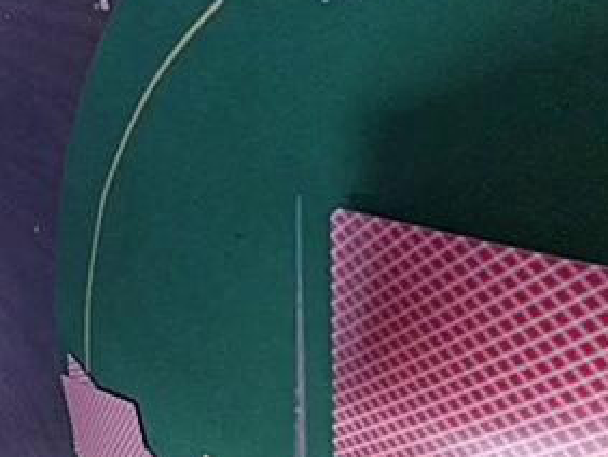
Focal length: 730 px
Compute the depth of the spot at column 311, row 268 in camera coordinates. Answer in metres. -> 0.171
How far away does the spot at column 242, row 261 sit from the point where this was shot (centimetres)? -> 19.5
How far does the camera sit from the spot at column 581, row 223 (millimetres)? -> 114
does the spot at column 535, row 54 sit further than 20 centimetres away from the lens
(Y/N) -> N
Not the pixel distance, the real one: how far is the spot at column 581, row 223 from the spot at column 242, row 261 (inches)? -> 4.0
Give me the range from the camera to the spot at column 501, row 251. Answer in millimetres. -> 126
